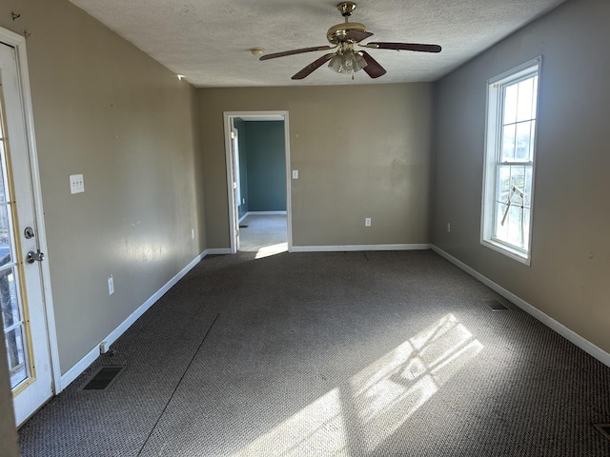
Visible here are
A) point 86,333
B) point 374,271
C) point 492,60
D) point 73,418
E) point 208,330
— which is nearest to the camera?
point 73,418

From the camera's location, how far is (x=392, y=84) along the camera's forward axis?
5625 mm

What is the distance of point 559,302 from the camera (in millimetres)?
2994

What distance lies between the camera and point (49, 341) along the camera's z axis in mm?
2311

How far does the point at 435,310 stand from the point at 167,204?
2831 millimetres

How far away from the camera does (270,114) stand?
566cm

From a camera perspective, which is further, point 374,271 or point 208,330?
point 374,271

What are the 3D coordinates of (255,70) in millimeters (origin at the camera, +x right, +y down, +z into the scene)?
(-552, -1773, 4625)

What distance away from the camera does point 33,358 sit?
219 centimetres

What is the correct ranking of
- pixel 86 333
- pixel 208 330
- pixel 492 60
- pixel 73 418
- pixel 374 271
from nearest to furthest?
pixel 73 418, pixel 86 333, pixel 208 330, pixel 492 60, pixel 374 271

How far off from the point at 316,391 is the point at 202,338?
1122mm

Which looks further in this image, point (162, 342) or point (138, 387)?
point (162, 342)

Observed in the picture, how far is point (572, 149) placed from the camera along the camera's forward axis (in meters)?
2.82

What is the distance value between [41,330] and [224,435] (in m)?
1.17

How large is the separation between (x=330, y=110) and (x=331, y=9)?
2.85m

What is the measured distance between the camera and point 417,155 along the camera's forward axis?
579cm

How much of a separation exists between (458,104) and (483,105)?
0.73m

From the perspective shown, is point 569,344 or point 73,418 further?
point 569,344

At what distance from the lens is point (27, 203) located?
2150 millimetres

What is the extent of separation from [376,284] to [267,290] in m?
1.16

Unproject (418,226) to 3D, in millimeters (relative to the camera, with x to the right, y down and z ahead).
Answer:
(1647, -34, 5949)

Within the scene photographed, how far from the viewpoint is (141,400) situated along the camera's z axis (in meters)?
2.29

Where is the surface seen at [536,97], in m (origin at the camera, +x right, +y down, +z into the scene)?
(1.86, -1.05, 3.30)
